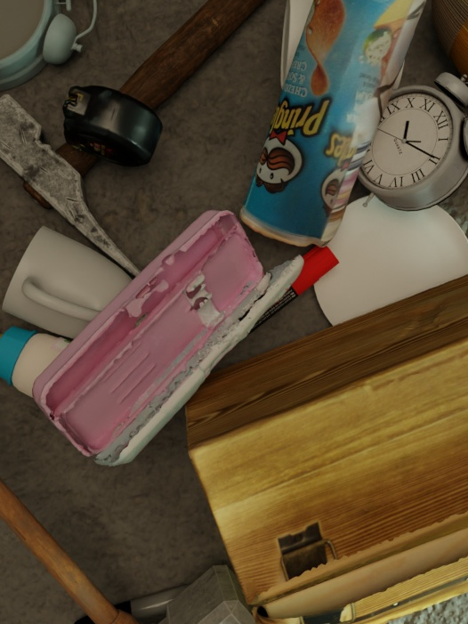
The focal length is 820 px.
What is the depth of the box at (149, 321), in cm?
57.1
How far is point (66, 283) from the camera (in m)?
0.570
